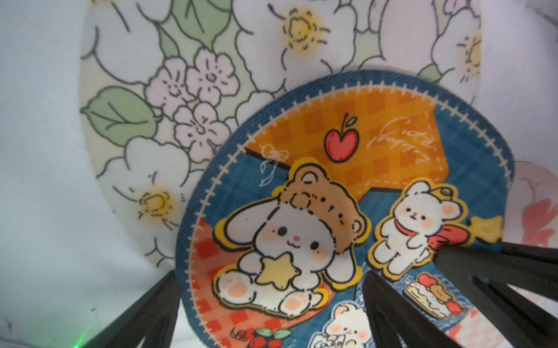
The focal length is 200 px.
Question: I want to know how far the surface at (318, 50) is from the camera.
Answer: 75 mm

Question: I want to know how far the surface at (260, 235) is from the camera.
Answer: 89 mm

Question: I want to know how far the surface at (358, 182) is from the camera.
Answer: 92 mm

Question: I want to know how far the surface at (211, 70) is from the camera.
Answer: 70 mm

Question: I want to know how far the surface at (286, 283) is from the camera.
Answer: 100 mm

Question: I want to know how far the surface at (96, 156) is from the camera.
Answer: 71 mm

